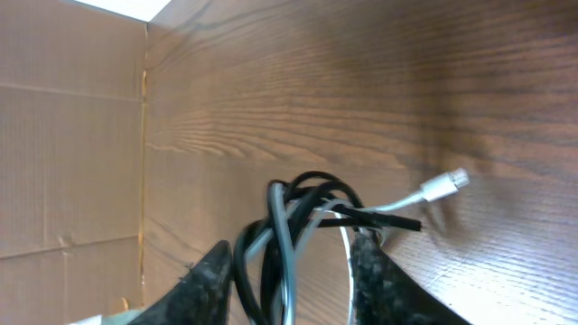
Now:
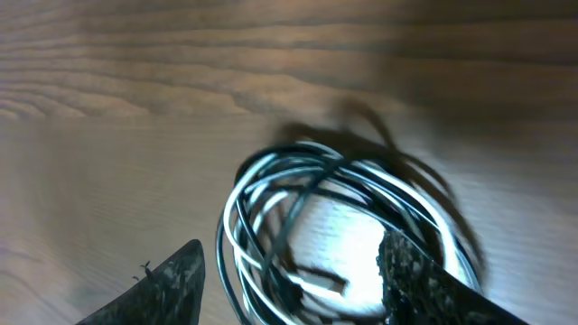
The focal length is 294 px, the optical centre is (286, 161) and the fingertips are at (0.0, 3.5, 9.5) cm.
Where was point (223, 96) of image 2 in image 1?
[389, 155]
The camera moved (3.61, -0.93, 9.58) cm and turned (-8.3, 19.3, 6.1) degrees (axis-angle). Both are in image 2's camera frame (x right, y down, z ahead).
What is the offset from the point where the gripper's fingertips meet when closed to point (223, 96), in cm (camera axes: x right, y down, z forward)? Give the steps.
In image 1: (389, 155)
Lens distortion: small
Without the rotation = (389, 155) rotated by (8.3, -19.3, -6.1) degrees = (283, 108)
Shift in x = 283 - 223 = 60 px
Pixels from centre = 283 - 286 = -3 px
Depth = (focal length * move right - pixels from centre * move ahead) / shift = (294 * 3.61 - (-3) * 9.58) / 60 = (1061.34 - (-28.74)) / 60 = 1090.08 / 60 = 18.2 cm
Right of the camera = (x - centre x) * depth / focal length = (223 - 286) * 18.2 / 294 = -3.9 cm
Down from the camera = (y - centre y) * depth / focal length = (96 - 161) * 18.2 / 294 = -4.0 cm
From the fingertips = (right, down, depth) - fingertips = (-3.9, -4.0, 18.2) - (0.0, 3.5, 9.5) = (-3.9, -7.5, 8.7) cm
Would the fingertips close on that exact spot? no
